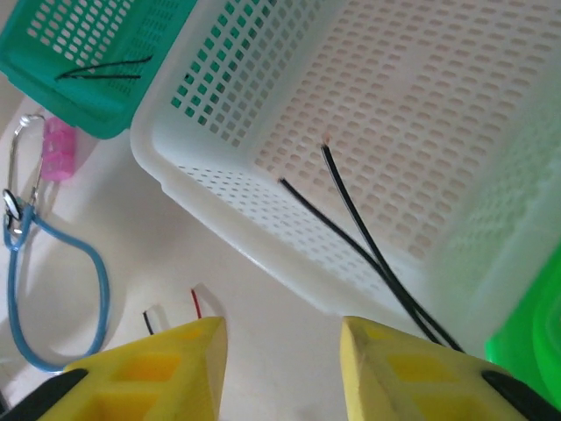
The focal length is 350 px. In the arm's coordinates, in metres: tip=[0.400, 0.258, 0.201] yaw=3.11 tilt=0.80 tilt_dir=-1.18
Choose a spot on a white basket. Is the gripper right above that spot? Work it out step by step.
White basket: pixel (435, 96)
Going straight down, the gripper lands at: (376, 311)
Offset right in the image ≈ 0.055 m
Offset up in the image ≈ 0.164 m
Image right, in the arm's axes = (cos(yaw), sin(yaw)) = (cos(3.11), sin(3.11)) = (-1.000, 0.032)
Image up, in the arm's axes = (-sin(yaw), cos(yaw)) = (-0.032, -1.000)
Move = offset right × image right + offset up × image up = 0.055 × (-1.000, 0.032) + 0.164 × (-0.032, -1.000) = (-0.060, -0.162) m
Goal = tip + move = (0.400, 0.258) + (-0.060, -0.162) = (0.340, 0.096) m
Length of the move = √((-0.060)² + (-0.162)²) = 0.173 m
Lined up (within 0.02 m)? 0.173 ≥ 0.02, so no
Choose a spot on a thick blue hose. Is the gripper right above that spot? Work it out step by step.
Thick blue hose: pixel (30, 355)
Going straight down, the gripper lands at: (376, 311)
Offset right in the image ≈ -0.401 m
Offset up in the image ≈ -0.062 m
Image right, in the arm's axes = (cos(yaw), sin(yaw)) = (cos(3.11), sin(3.11)) = (-1.000, 0.032)
Image up, in the arm's axes = (-sin(yaw), cos(yaw)) = (-0.032, -1.000)
Move = offset right × image right + offset up × image up = -0.401 × (-1.000, 0.032) + (-0.062) × (-0.032, -1.000) = (0.403, 0.049) m
Goal = tip + move = (0.400, 0.258) + (0.403, 0.049) = (0.803, 0.307) m
Length of the move = √(0.403² + 0.049²) = 0.406 m
Lined up (within 0.02 m)? 0.406 ≥ 0.02, so no
